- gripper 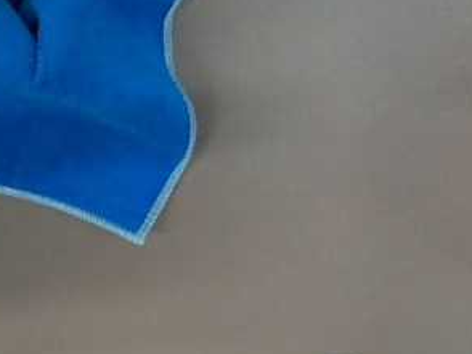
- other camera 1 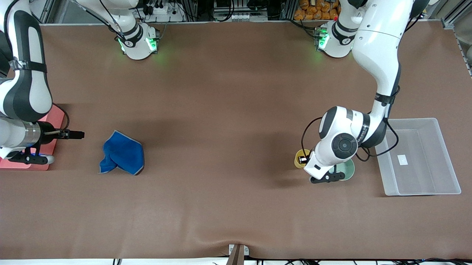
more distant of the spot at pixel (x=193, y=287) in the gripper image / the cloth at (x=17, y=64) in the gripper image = The spot at pixel (x=193, y=287) in the gripper image.
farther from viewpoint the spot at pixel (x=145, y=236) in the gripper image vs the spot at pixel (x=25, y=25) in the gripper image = The spot at pixel (x=145, y=236) in the gripper image.
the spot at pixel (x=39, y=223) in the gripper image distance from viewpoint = 39.5 centimetres.
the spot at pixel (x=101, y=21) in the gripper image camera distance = 30.3 centimetres.
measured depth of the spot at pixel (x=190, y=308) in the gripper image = 43.4 centimetres.
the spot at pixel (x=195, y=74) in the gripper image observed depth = 35.7 centimetres.
